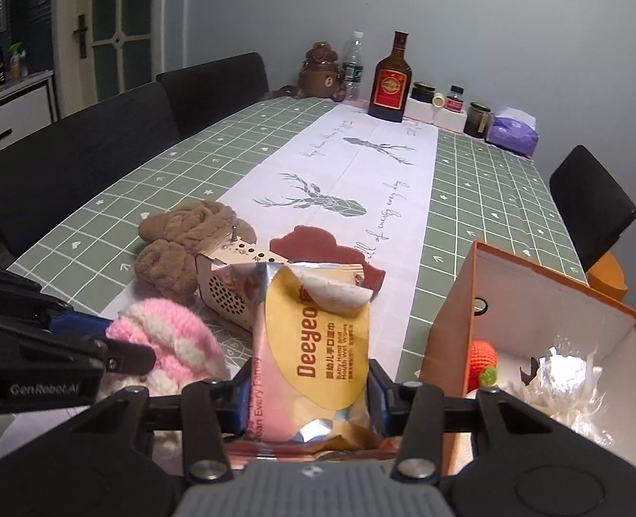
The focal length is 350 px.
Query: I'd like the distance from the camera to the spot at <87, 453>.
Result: About 5.1 cm.
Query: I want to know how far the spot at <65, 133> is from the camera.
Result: About 43.8 cm.
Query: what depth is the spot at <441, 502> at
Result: About 4.6 cm.
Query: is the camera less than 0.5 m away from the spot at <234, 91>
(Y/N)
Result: N.
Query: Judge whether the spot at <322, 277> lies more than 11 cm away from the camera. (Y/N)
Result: Y.
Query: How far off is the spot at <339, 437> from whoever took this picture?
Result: About 11.4 cm.
